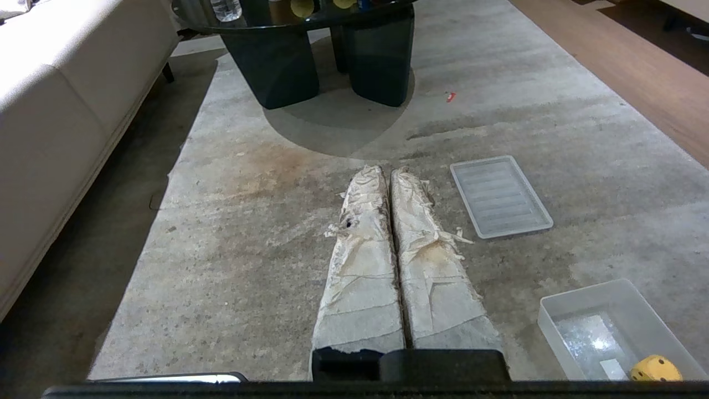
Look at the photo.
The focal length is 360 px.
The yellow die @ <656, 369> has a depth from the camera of 23 inches.
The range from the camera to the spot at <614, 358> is 26 inches.
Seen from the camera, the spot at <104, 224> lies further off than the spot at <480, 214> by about 7 inches.
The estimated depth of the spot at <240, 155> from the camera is 49 inches.
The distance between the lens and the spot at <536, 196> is 36 inches.
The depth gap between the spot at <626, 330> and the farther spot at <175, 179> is 20 inches.
